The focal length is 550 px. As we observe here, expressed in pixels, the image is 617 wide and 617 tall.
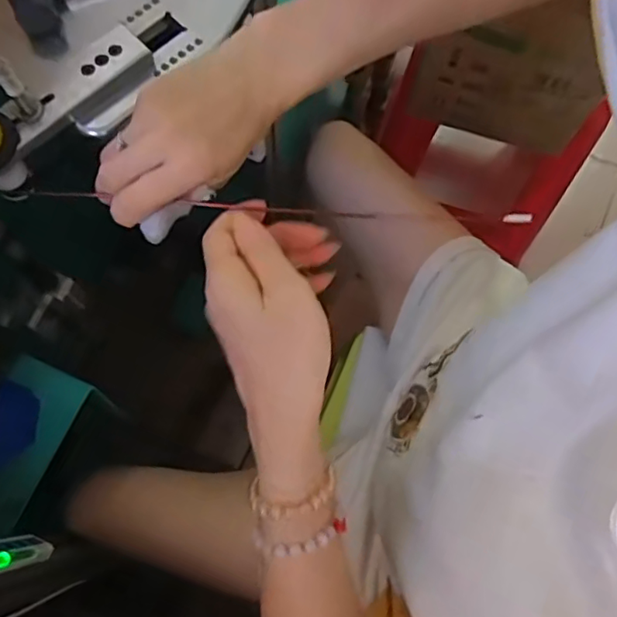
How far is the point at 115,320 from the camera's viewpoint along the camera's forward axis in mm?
989

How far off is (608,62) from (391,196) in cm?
38.6

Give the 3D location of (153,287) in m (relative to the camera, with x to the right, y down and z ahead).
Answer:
(-0.285, -0.035, 1.006)

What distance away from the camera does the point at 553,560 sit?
254mm

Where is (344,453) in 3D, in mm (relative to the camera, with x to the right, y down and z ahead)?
(41, 165, 612)

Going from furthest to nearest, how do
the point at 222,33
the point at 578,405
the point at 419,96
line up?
the point at 419,96, the point at 222,33, the point at 578,405

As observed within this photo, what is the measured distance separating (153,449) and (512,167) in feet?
3.31

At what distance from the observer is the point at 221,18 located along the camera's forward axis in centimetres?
44.1

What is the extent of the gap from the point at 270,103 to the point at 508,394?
9.25 inches

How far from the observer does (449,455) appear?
37.1 centimetres

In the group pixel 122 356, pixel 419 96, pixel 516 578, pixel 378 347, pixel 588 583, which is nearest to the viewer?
pixel 588 583

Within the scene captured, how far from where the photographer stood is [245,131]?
350 mm

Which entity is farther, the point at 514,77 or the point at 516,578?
the point at 514,77

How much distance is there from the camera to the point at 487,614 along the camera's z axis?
26.6 cm

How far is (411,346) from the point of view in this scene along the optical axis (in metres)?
0.63

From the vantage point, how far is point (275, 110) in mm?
356

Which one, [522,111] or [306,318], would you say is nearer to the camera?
[306,318]

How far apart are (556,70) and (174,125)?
518 mm

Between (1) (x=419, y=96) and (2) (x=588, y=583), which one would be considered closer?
(2) (x=588, y=583)

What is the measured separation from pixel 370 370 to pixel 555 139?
0.38 metres

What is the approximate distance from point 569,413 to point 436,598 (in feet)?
0.42

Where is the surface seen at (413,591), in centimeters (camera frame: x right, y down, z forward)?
(6.4, 17.4, 32.4)

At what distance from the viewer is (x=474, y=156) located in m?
1.32
